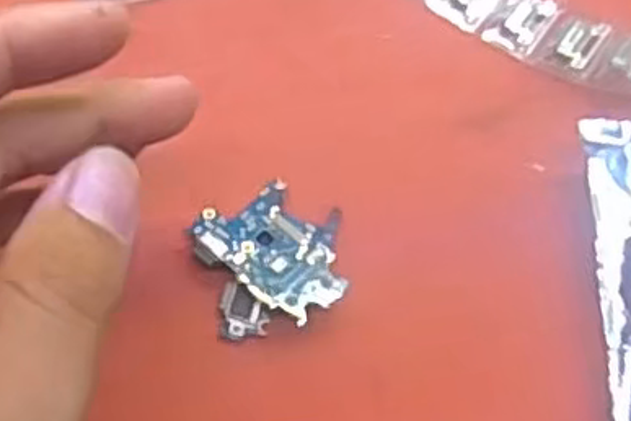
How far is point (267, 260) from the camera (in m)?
0.235
